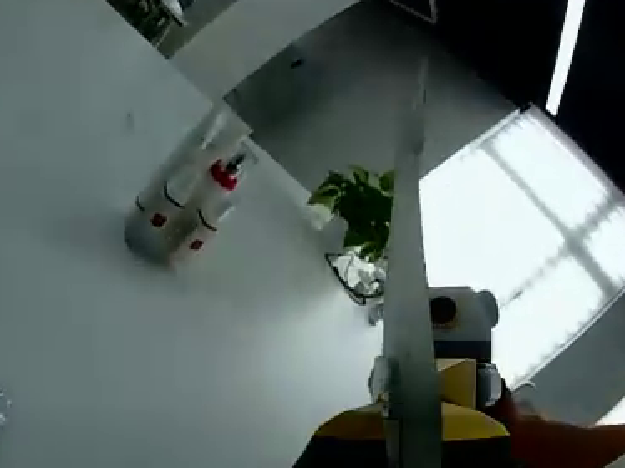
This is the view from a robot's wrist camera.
(1) How far back from the lens is the green plant @ x=363, y=211?
Solution: 1.24 metres
(2) I want to know how far the surface at x=552, y=278 is from the camera.
Solution: 2.15 metres
(3) Work out how far the surface at x=495, y=271 is from the green plant @ x=363, y=211.
Solution: 1.63 metres
(4) Compare the depth of the surface at x=515, y=261 and the surface at x=460, y=92. Which is farther?
Solution: the surface at x=460, y=92
(5) Does the surface at x=358, y=351 appear deeper in the image than the surface at x=278, y=20?
Solution: no
(6) The surface at x=495, y=271 — depth?
Solution: 2.34 metres
(7) what is distance of the surface at x=614, y=289 to the camera
Solution: 1.92 metres
